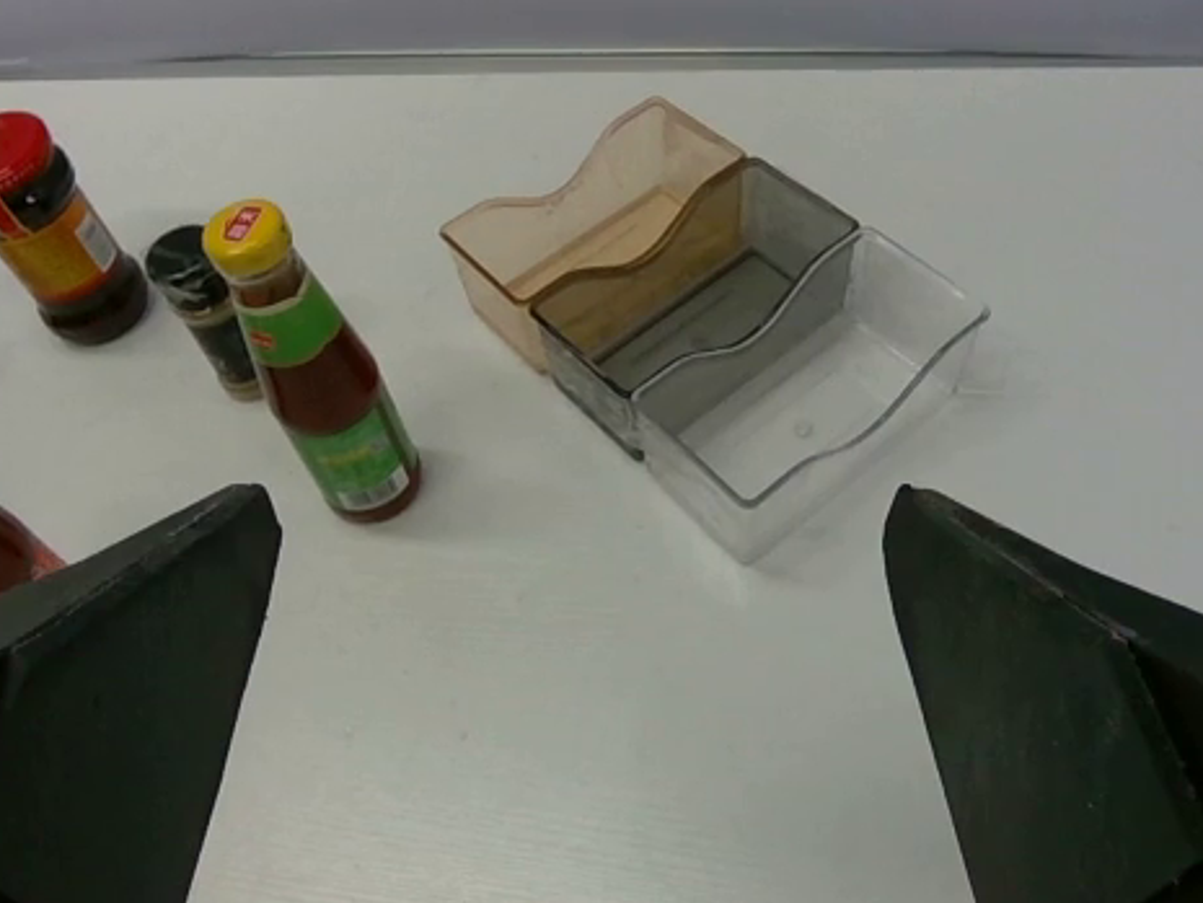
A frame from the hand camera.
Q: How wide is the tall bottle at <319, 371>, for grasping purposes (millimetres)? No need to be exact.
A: 47 millimeters.
